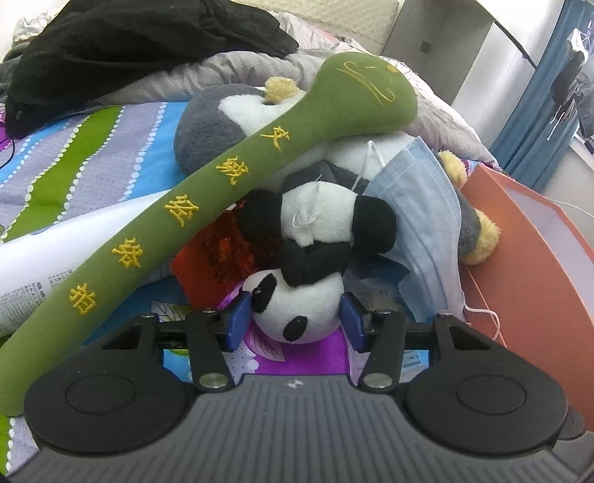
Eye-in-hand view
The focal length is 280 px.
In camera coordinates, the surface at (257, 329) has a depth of 178 mm.
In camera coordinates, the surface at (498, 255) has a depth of 219 mm.
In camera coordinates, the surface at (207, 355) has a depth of 70 mm.
